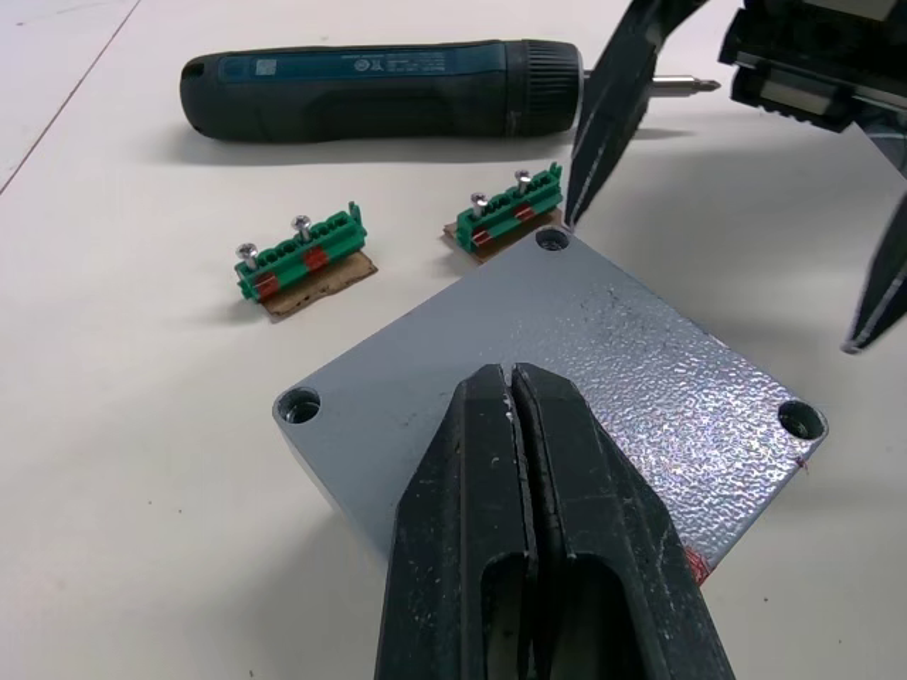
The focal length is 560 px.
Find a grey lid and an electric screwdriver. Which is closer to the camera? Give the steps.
Grey lid: pixel (610, 354), depth ≈ 11.0 cm
Electric screwdriver: pixel (384, 88), depth ≈ 23.1 cm
Compare the depths: 11.0 < 23.1
Answer: grey lid
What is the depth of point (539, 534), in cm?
6.3
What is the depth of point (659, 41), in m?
0.150
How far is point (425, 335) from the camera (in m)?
0.114
